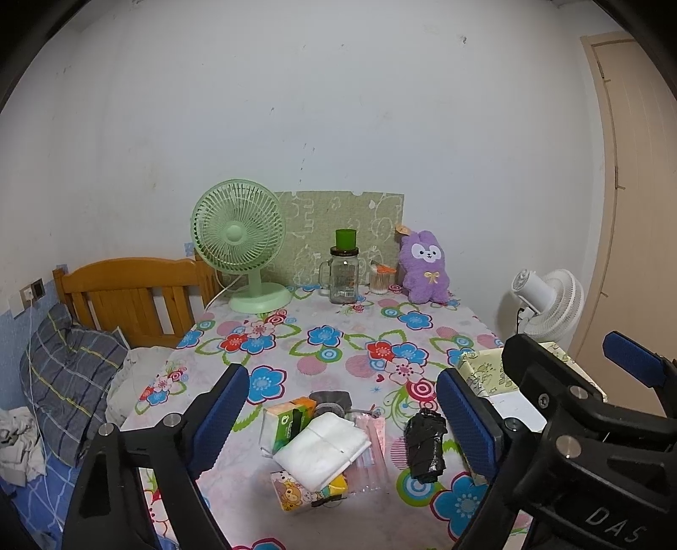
| the spot at (441, 472) depth value | 232 mm |
| far object the spot at (328, 516) vs the spot at (431, 207) | The spot at (431, 207) |
| camera depth of the spot at (272, 290) | 717 mm |
| d(the spot at (441, 472), the spot at (405, 275)) | 558 mm |
| distance the spot at (317, 242) to the spot at (272, 290) | 196 mm |
| true distance the spot at (548, 182) to the spot at (431, 207) | 559 mm |
| sensor-to-spot at (548, 182) distance | 705 mm |
